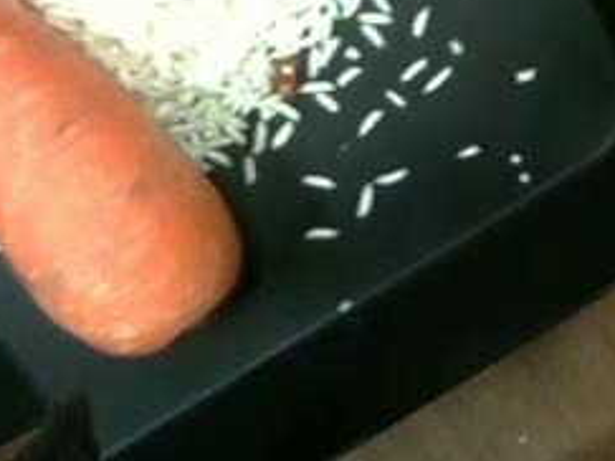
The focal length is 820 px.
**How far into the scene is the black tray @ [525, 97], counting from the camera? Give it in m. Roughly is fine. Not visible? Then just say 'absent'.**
0.18 metres

